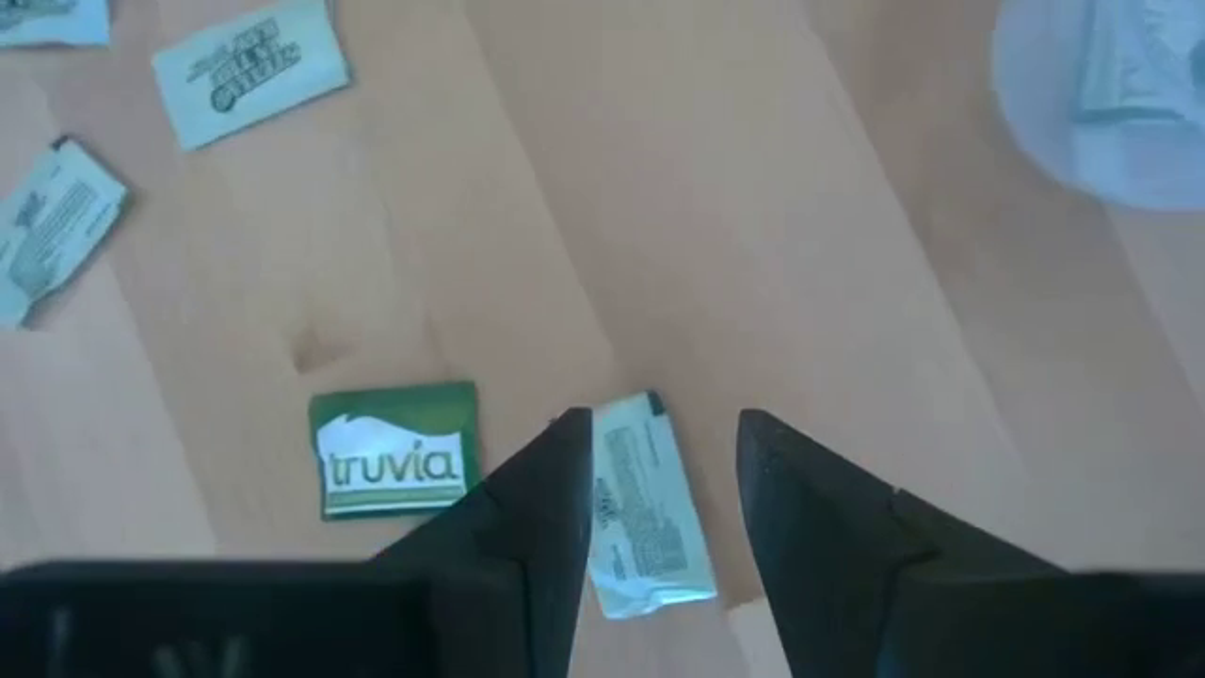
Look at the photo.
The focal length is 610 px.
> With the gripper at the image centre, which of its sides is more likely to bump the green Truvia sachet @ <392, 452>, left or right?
Left.
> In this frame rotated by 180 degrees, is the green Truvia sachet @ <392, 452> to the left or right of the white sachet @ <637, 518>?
Right.
